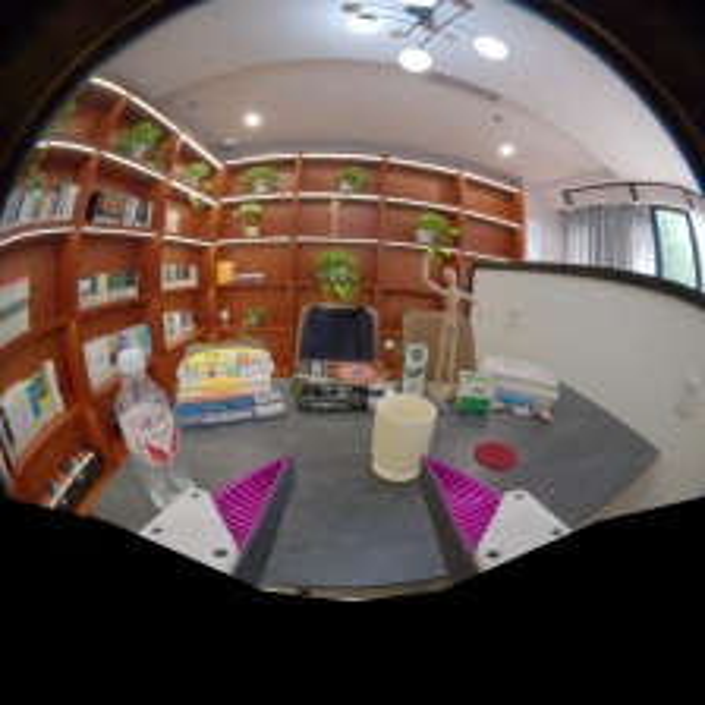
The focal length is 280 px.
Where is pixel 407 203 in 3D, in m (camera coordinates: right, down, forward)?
(0.504, -1.389, 2.278)

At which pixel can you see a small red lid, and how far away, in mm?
(495, 454), 433 mm

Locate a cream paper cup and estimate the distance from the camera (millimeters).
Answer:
(401, 435), 353 millimeters

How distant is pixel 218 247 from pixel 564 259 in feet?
12.525

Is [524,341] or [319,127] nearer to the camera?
[524,341]

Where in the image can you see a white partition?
(615, 347)

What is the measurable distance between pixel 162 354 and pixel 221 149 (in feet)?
6.853

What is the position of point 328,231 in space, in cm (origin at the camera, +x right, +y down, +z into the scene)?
(-23.7, -115.2, 246.2)

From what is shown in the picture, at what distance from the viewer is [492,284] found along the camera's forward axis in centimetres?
127.9

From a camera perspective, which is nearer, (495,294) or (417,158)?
(495,294)

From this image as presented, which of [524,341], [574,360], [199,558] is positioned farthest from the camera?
[524,341]

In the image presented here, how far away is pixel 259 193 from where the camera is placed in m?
2.159

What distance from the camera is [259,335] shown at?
8.820ft

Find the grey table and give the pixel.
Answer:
(347, 520)

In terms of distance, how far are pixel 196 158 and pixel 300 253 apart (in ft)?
5.012

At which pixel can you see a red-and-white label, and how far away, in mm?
[149,439], 208 mm

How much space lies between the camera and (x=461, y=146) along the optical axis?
1.861 m

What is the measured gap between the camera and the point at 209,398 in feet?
1.670

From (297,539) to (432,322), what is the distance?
117.1 cm

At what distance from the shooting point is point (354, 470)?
0.408 m

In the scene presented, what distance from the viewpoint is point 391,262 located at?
255.4 centimetres

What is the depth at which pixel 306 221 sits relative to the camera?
2418 mm
